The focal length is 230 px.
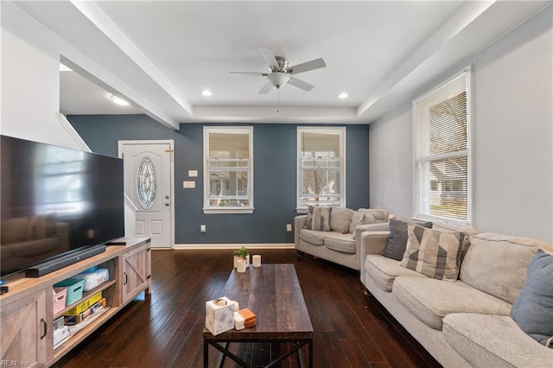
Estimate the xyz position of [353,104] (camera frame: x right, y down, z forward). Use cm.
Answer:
(136, -141, 412)

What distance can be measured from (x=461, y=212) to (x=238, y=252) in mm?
2378

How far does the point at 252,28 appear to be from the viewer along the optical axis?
6.84 ft

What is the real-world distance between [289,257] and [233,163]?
6.86ft

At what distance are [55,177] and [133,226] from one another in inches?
66.0

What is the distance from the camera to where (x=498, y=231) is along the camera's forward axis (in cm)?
204

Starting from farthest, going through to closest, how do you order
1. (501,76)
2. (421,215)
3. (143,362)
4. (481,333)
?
(421,215) → (501,76) → (143,362) → (481,333)

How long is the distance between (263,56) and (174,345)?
257 cm

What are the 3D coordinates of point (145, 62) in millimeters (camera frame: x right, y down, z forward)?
(-1408, -1305, 2516)

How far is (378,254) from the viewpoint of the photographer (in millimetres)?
2637

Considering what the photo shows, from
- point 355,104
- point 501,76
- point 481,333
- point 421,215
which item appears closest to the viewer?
point 481,333

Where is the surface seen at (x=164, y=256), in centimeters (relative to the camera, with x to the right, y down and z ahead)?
(-195, 128, 409)

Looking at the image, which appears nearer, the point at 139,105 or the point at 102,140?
the point at 139,105

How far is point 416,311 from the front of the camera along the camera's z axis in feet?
5.37

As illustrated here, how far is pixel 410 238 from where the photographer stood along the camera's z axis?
2.27 metres

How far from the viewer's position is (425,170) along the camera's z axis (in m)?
3.09

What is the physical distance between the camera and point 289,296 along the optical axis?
1.74m

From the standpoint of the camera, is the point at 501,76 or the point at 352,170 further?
the point at 352,170

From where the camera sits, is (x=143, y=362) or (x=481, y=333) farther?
(x=143, y=362)

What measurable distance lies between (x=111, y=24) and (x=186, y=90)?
148cm

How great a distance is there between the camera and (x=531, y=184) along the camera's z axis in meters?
1.76

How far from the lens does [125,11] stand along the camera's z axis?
186cm

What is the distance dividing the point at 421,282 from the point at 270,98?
3165 mm
